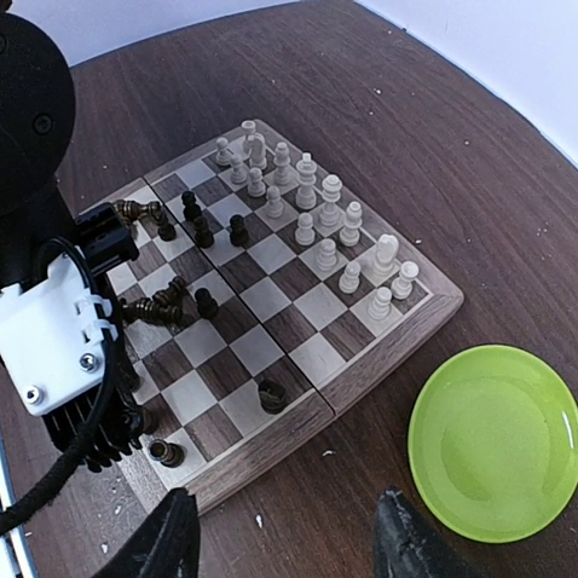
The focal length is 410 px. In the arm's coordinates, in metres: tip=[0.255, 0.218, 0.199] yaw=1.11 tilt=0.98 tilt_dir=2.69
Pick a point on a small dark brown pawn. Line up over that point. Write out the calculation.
Small dark brown pawn: pixel (272, 393)
Spot straight below the gripper: (285, 516)
Offset right in the picture ≈ -0.007 m
Offset up in the picture ≈ 0.075 m
Picture right, in the arm's axes = (cos(yaw), sin(yaw)) = (cos(1.11), sin(1.11)) = (0.445, 0.896)
Picture up, in the arm's axes = (-sin(yaw), cos(yaw)) = (-0.896, 0.445)
Move = offset right × picture right + offset up × picture up = -0.007 × (0.445, 0.896) + 0.075 × (-0.896, 0.445) = (-0.070, 0.027) m
Goal = tip + move = (0.255, 0.218) + (-0.070, 0.027) = (0.185, 0.245) m
Distance to move = √((-0.070)² + 0.027²) = 0.075 m
Lined up before the move (within 0.02 m)? 0.075 ≥ 0.02, so no
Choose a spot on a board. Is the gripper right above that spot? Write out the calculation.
Board: pixel (285, 327)
Spot straight below the gripper: (285, 516)
Offset right in the picture ≈ 0.003 m
Offset up in the picture ≈ 0.132 m
Picture right, in the arm's axes = (cos(yaw), sin(yaw)) = (cos(1.11), sin(1.11)) = (0.445, 0.896)
Picture up, in the arm's axes = (-sin(yaw), cos(yaw)) = (-0.896, 0.445)
Move = offset right × picture right + offset up × picture up = 0.003 × (0.445, 0.896) + 0.132 × (-0.896, 0.445) = (-0.117, 0.061) m
Goal = tip + move = (0.255, 0.218) + (-0.117, 0.061) = (0.138, 0.279) m
Distance to move = √((-0.117)² + 0.061²) = 0.132 m
Lined up (within 0.02 m)? 0.132 ≥ 0.02, so no
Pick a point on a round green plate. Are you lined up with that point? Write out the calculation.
Round green plate: pixel (495, 438)
Spot straight below the gripper: (285, 516)
Offset right in the picture ≈ 0.159 m
Offset up in the picture ≈ 0.042 m
Picture right, in the arm's axes = (cos(yaw), sin(yaw)) = (cos(1.11), sin(1.11)) = (0.445, 0.896)
Picture up, in the arm's axes = (-sin(yaw), cos(yaw)) = (-0.896, 0.445)
Move = offset right × picture right + offset up × picture up = 0.159 × (0.445, 0.896) + 0.042 × (-0.896, 0.445) = (0.033, 0.161) m
Goal = tip + move = (0.255, 0.218) + (0.033, 0.161) = (0.288, 0.379) m
Distance to move = √(0.033² + 0.161²) = 0.164 m
Lined up (within 0.02 m)? 0.164 ≥ 0.02, so no
